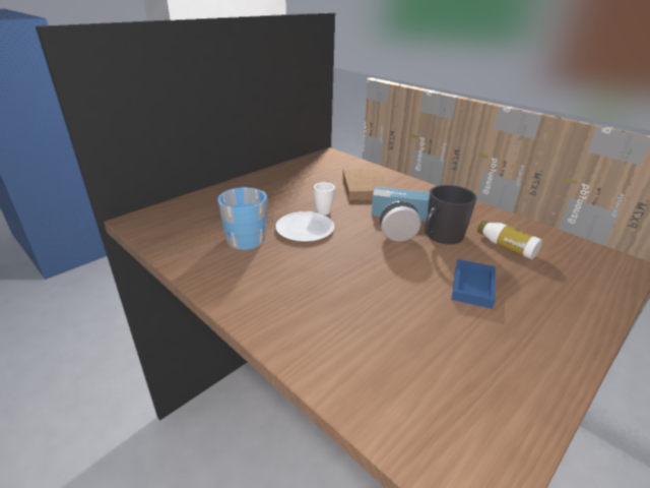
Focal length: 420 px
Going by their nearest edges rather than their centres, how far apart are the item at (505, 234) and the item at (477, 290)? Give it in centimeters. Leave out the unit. 9.3
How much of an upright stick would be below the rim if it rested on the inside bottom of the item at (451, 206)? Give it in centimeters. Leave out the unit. 9.7
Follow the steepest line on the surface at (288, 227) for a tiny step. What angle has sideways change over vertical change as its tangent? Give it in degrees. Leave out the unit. 88
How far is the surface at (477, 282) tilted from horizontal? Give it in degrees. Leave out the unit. 0
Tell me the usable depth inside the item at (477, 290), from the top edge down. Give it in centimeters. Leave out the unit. 1.2
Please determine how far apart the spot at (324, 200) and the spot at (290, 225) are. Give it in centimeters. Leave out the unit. 9.8
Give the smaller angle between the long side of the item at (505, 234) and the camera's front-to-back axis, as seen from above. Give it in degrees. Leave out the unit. 44
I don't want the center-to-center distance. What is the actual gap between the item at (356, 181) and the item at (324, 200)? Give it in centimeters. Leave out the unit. 7.0
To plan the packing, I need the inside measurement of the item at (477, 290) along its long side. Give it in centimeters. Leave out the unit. 9.1
